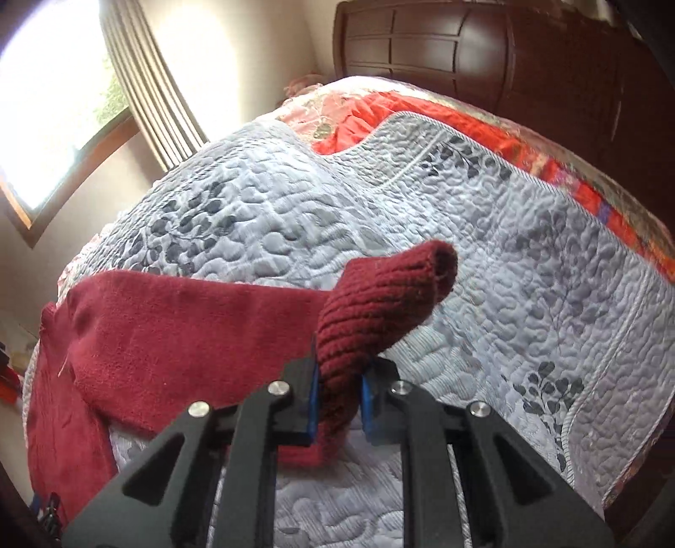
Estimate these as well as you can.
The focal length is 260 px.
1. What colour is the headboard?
The headboard is dark brown.
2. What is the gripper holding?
Part of a red knitted garment
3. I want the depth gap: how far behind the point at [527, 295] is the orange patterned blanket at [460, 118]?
117 mm
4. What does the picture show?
A gripper is handling a knitted garment on a bed with a quilted cover, near a window with a curtain.
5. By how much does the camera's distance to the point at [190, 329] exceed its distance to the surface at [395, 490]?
71 mm
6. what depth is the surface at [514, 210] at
325 mm
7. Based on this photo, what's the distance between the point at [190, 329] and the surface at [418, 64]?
1071 mm
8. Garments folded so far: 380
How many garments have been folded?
380 garments
